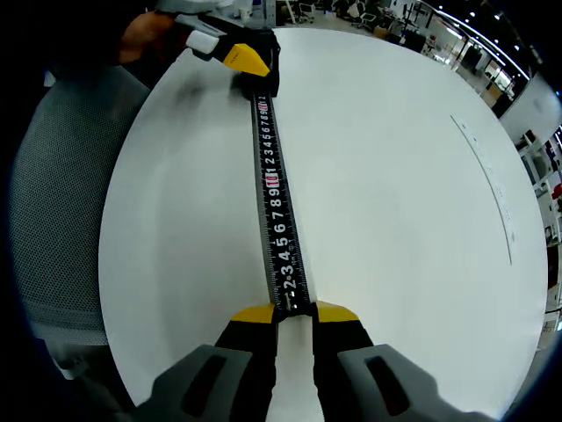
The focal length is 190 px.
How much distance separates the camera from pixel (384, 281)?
131 mm
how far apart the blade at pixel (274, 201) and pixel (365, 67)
335 mm
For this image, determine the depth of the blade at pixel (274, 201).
134 mm
